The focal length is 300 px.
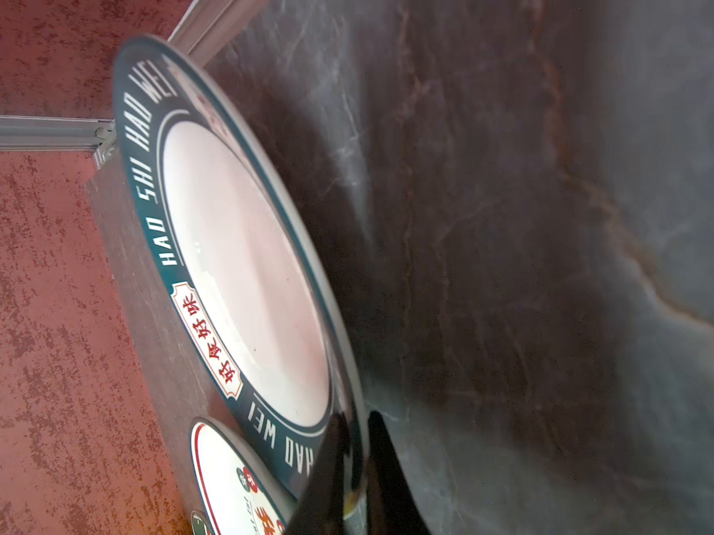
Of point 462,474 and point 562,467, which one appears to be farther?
point 462,474

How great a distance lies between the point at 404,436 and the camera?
0.351ft

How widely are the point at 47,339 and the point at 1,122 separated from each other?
26.8cm

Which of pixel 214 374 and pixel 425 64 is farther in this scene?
pixel 214 374

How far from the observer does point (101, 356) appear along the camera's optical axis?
463mm

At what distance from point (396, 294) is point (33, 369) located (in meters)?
0.570

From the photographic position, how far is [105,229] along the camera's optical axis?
384 mm

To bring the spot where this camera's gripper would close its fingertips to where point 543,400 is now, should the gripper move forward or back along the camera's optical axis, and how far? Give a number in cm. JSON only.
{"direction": "back", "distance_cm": 2.4}

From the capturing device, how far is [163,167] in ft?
0.487

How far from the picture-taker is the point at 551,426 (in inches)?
2.85

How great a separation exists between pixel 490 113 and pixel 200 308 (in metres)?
0.187

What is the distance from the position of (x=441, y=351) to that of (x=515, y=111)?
2.33 inches

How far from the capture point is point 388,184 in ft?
0.279

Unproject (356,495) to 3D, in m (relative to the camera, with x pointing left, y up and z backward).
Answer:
(0.000, -0.060, -0.086)

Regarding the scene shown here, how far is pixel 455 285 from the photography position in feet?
0.260

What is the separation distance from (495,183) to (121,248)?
1.381ft

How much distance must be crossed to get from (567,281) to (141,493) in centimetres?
70.9

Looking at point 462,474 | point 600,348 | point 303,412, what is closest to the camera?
point 600,348

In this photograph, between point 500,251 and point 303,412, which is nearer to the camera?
point 500,251

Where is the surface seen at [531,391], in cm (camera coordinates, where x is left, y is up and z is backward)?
(-4.2, -2.8, -7.3)

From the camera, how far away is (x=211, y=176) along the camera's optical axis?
133mm

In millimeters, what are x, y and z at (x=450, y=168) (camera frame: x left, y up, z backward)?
(-22, 22, -72)

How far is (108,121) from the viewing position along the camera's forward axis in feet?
1.396

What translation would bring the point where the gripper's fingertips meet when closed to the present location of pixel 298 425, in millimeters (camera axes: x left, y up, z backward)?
(26, -24, -52)

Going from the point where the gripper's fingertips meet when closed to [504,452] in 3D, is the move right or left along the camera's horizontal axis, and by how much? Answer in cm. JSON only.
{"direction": "right", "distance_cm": 4.2}

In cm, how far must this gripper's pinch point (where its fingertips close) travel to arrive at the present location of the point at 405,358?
2.8

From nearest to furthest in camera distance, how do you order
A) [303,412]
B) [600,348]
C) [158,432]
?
[600,348] → [303,412] → [158,432]
